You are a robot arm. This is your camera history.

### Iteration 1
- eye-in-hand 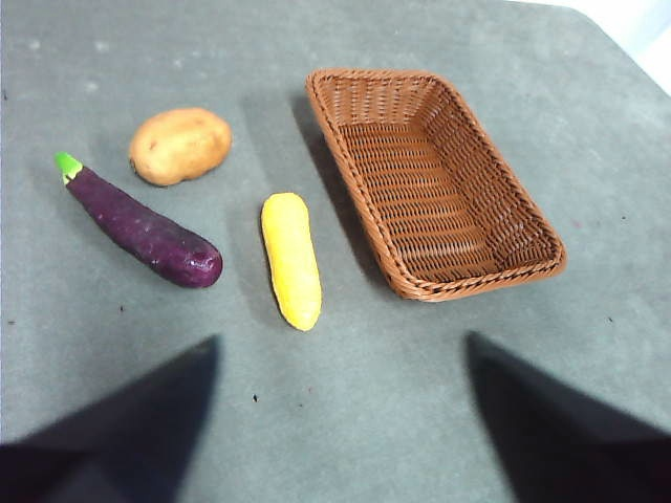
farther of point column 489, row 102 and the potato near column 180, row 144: point column 489, row 102
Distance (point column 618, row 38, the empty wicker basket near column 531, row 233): 80.6 cm

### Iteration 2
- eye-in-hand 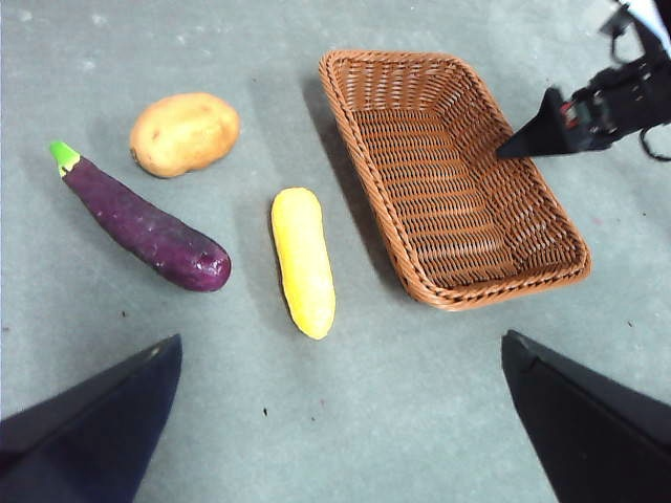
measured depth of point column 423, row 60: 52.7 cm

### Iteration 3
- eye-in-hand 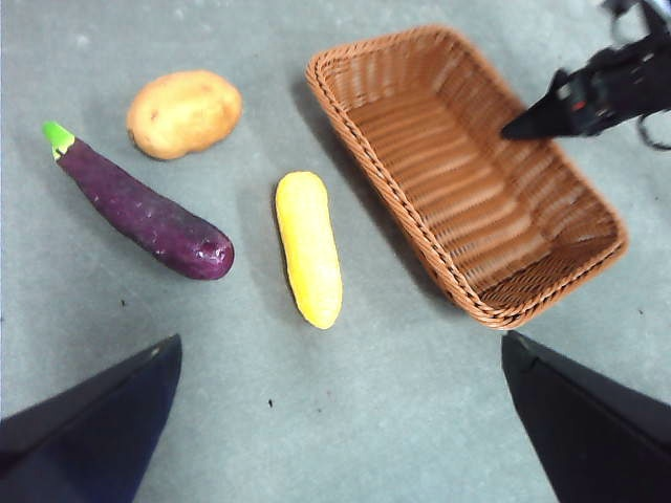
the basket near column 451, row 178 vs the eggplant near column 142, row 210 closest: the eggplant

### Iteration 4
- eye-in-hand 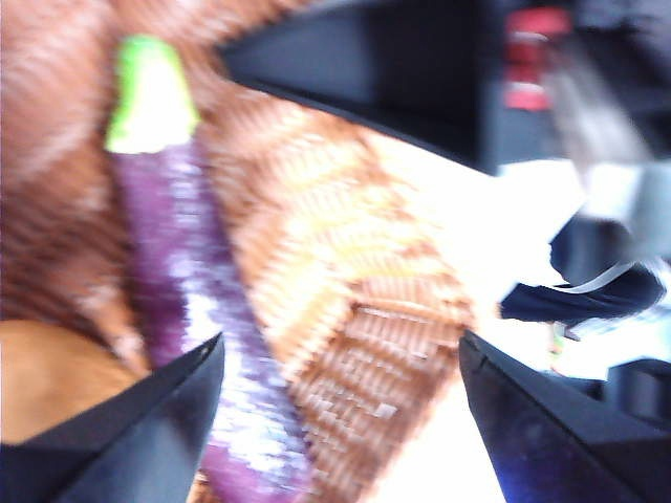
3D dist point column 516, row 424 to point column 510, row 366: 1.1 cm

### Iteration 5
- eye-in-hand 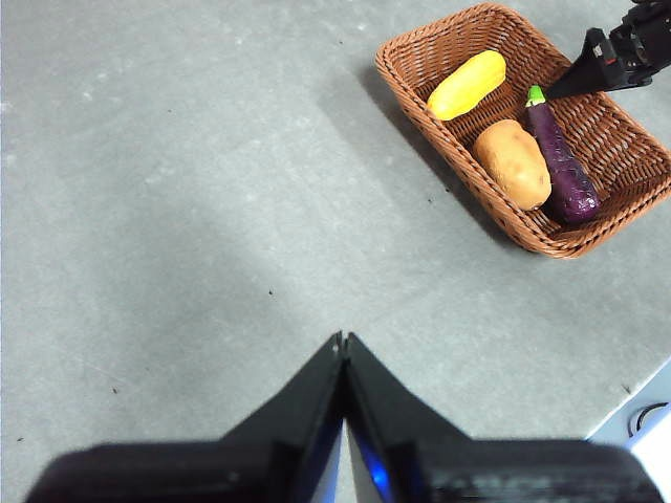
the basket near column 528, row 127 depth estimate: 50.5 cm
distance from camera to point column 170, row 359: 39.6 cm
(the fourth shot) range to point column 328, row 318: 22.8 cm
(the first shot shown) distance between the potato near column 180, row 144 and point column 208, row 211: 6.5 cm

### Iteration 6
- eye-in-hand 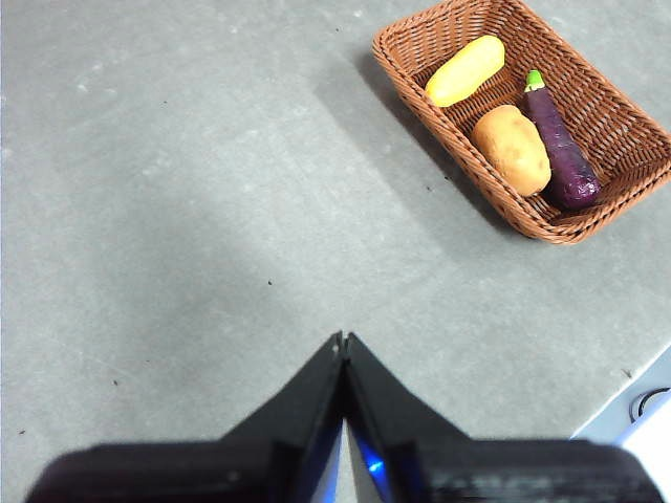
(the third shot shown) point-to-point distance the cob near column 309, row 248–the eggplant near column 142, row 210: 12.1 cm
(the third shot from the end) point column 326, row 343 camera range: 22.9 cm
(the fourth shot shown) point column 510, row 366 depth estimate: 9.4 cm
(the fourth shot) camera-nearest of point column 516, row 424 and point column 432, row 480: point column 432, row 480
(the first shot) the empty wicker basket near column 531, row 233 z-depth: 47.5 cm
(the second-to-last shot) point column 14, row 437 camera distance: 35.9 cm
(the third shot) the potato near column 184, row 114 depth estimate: 36.8 cm
